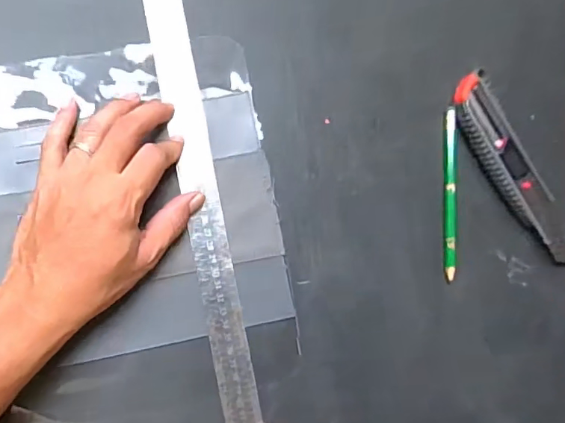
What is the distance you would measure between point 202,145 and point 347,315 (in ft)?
0.573

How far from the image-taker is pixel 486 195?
42.2cm

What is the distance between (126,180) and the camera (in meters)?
0.285

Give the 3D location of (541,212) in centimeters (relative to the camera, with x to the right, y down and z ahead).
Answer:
(20.0, 0.3, 43.0)

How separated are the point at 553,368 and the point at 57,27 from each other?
478mm

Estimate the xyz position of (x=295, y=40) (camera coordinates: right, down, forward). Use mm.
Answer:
(6, -135, 395)

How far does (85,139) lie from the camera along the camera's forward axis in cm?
29.7

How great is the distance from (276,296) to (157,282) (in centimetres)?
9.1

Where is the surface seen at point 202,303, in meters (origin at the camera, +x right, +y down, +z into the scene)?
(-0.061, 0.069, 0.344)

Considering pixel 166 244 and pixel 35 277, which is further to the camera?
pixel 166 244

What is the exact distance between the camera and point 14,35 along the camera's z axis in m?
0.327

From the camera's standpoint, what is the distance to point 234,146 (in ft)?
1.186

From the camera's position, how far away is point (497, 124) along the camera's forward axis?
0.426m

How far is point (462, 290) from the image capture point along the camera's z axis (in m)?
0.416

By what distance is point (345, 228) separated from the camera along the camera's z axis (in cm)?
38.7

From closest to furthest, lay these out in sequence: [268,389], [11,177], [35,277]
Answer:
[35,277] → [11,177] → [268,389]

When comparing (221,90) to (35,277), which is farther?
(221,90)

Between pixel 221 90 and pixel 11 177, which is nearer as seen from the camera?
pixel 11 177

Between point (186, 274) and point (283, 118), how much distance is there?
142 mm

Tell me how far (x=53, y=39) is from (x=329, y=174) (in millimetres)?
234

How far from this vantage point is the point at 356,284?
390 millimetres

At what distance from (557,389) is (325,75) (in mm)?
319

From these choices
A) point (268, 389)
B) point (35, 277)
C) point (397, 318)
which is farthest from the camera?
point (397, 318)
